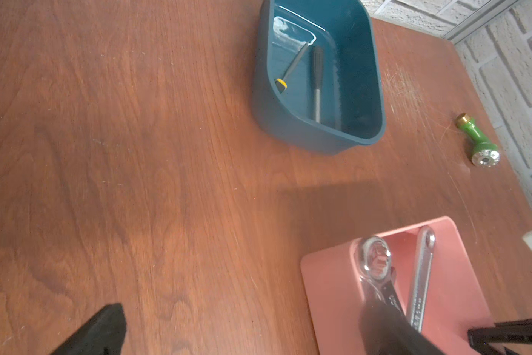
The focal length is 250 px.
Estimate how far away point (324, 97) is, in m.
0.37
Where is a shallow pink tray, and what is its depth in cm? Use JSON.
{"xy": [331, 286], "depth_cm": 23.0}
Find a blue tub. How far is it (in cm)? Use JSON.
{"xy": [264, 105], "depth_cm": 28.2}
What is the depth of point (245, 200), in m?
0.27
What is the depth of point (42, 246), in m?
0.19
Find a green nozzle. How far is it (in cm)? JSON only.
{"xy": [476, 141], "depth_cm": 50.5}
